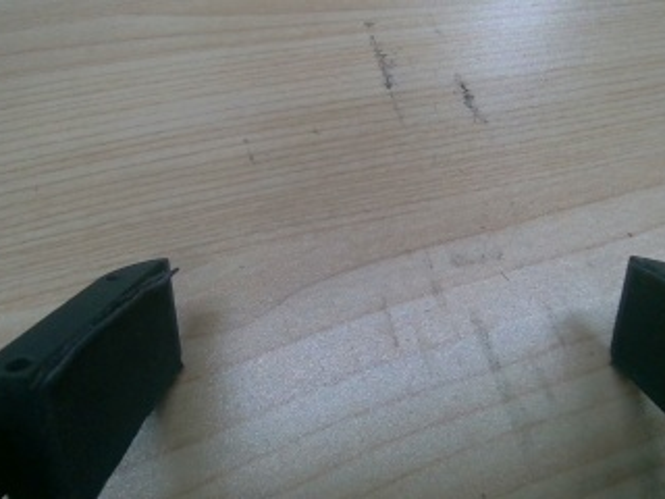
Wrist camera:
[request] Does point [397, 181] lie beyond 160 millimeters of the camera? Reply YES or NO.
[reply] NO
[request] Tell me if point [362, 421] is nearer to the camera than 140 millimeters. Reply YES or NO.
[reply] YES
[request] How far does point [427, 468] lie from the point of view of this shot? Reply in plain English.
[reply] Somewhere near 88 millimeters.
[request] distance from camera to point [283, 175]? Reply in plain English.
[reply] Roughly 120 millimeters.
[request] Tell me if point [140, 148] is beyond 100 millimeters from the camera. Reply YES or NO.
[reply] YES
[request] What's the depth to point [242, 198]? Reply in plain English.
[reply] It's roughly 118 millimeters from the lens.
[request] I want to know how far point [154, 169] is from the camera. Reply in plain English.
[reply] Roughly 123 millimeters.
